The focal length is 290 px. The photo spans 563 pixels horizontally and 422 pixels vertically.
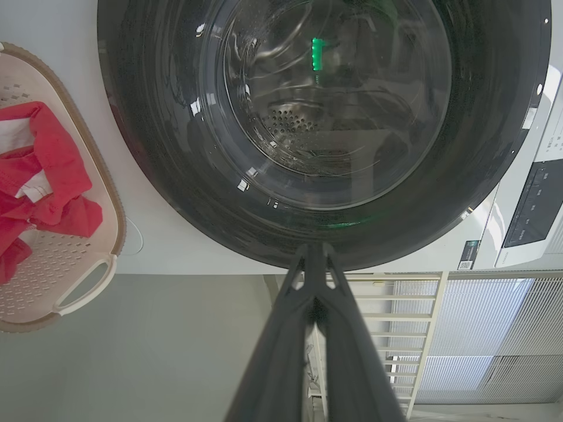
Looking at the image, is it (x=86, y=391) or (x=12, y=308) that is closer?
(x=12, y=308)

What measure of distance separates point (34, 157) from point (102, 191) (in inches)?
4.77

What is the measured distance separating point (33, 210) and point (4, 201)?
0.086 feet

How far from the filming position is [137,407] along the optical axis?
0.684 metres

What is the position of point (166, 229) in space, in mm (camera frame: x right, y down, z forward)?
(-188, 31, 491)

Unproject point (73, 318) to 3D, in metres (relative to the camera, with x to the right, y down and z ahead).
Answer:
(-0.370, 0.192, 0.528)

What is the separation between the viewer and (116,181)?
461mm

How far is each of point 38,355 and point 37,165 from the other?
0.326 metres

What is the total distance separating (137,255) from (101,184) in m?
0.144

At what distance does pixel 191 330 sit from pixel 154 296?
0.246m

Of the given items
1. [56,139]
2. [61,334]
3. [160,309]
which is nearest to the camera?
[56,139]

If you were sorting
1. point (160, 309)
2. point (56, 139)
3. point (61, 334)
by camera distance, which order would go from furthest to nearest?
point (160, 309) → point (61, 334) → point (56, 139)

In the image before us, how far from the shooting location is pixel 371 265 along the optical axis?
423 millimetres

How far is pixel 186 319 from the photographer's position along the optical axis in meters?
0.906

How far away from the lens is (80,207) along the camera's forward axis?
0.421 meters

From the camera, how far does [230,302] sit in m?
1.238

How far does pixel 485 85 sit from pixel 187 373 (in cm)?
104.2

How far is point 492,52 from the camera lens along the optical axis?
27.0 cm

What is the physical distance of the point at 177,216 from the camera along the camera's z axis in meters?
0.476

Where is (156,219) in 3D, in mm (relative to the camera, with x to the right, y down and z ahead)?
(-200, 15, 486)

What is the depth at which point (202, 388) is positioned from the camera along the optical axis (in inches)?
38.96

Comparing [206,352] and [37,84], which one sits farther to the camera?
[206,352]
